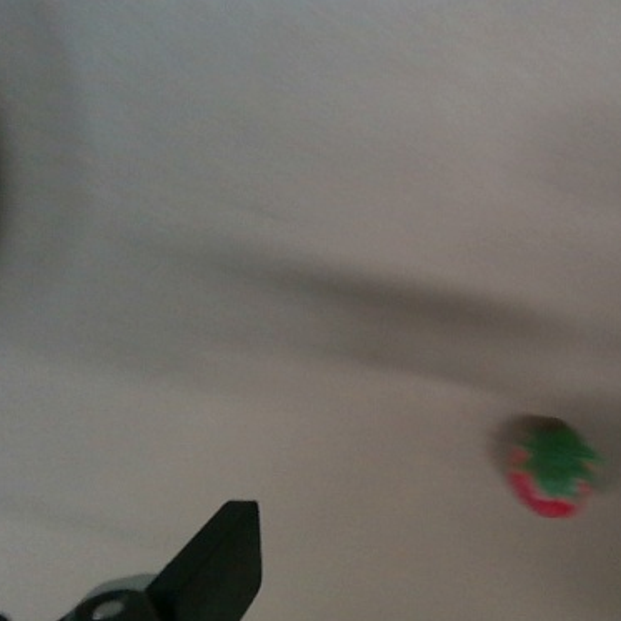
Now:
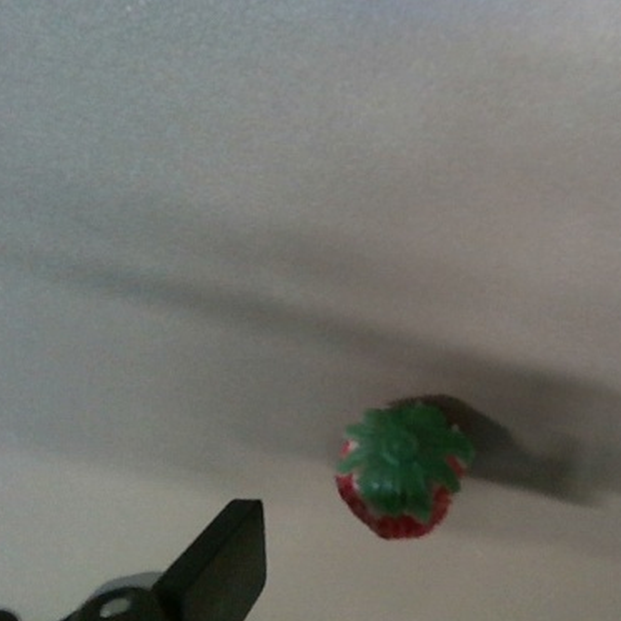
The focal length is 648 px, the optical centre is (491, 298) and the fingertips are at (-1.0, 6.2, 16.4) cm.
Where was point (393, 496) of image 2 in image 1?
[556, 489]
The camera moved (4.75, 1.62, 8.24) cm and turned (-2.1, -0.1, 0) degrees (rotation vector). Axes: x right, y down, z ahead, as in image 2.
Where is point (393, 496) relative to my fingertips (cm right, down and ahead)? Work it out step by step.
Match in image 1: (556, 489)
Lens distortion: small
Without the rotation = (556, 489) rotated by (2.1, 0.1, 0) degrees = (556, 463)
Parallax in x = 556 - 393 = 163 px
Pixels from centre = 556 - 491 = 65 px
Depth = (focal length * move right - pixels from centre * move ahead) / parallax = (648 * 4.75 - 65 * 8.24) / 163 = (3078 - 535.6) / 163 = 2542.4 / 163 = 15.6 cm
Right of the camera = (x - centre x) * depth / focal length = (393 - 491) * 15.6 / 648 = -2.4 cm
Down from the camera = (y - centre y) * depth / focal length = (496 - 298) * 15.6 / 648 = 4.8 cm
Offset = (right, down, depth) - fingertips = (-2.4, 4.8, 15.6) - (-1.0, 6.2, 16.4) = (-1.4, -1.4, -0.8) cm
Between the fingers? maybe
